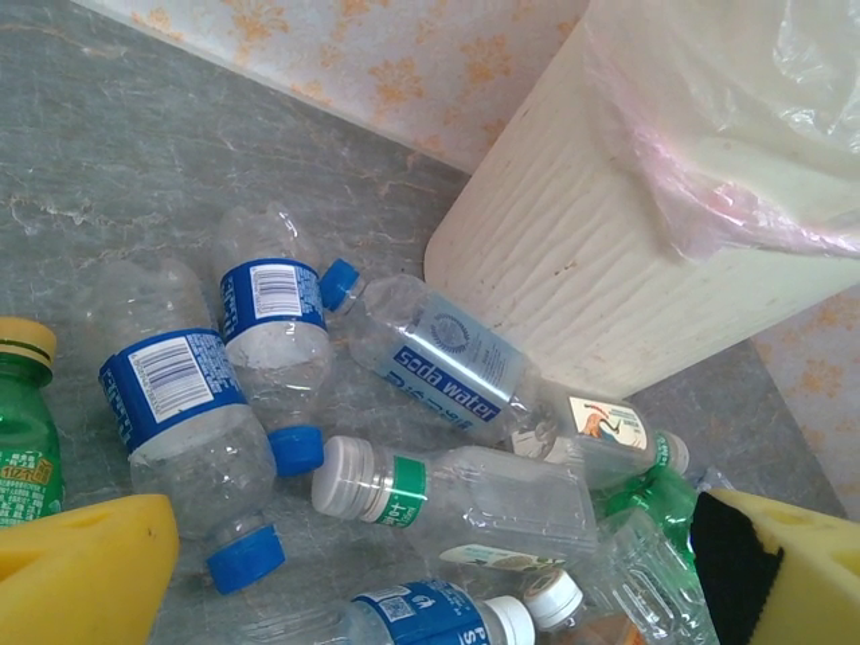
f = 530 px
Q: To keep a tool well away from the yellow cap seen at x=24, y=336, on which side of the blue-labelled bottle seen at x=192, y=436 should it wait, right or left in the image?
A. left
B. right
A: B
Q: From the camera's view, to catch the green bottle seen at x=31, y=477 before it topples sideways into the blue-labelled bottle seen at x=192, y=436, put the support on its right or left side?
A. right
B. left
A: A
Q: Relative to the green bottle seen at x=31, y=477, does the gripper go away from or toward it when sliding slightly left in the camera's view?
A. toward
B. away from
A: A
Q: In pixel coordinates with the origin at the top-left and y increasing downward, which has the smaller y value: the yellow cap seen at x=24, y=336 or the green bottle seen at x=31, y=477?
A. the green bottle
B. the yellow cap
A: B
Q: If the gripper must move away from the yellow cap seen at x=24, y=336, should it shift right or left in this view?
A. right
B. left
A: A
